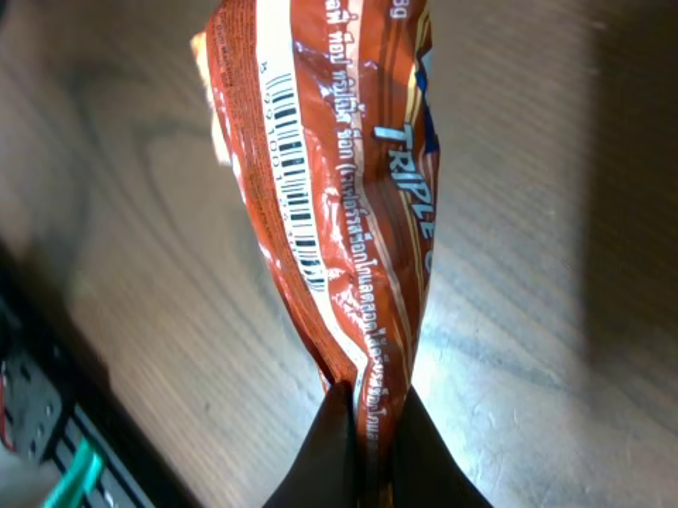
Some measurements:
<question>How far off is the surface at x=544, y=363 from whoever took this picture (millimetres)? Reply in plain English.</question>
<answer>The distance between the lens and the surface at x=544, y=363 is 186 mm.</answer>
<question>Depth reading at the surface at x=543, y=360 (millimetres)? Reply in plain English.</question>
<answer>The distance between the camera and the surface at x=543, y=360 comes out to 186 mm.</answer>
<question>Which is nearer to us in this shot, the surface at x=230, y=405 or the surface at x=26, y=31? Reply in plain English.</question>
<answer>Between the surface at x=230, y=405 and the surface at x=26, y=31, the one more in the foreground is the surface at x=230, y=405.</answer>
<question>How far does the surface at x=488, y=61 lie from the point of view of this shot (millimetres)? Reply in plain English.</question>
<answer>From the look of it, the surface at x=488, y=61 is 196 mm from the camera.</answer>
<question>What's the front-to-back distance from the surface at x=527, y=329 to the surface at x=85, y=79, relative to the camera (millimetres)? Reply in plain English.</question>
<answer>The depth of the surface at x=85, y=79 minus the depth of the surface at x=527, y=329 comes out to 150 mm.</answer>
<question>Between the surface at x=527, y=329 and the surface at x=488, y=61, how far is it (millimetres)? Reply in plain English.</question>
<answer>Measured point to point, the surface at x=488, y=61 and the surface at x=527, y=329 are 117 mm apart.</answer>
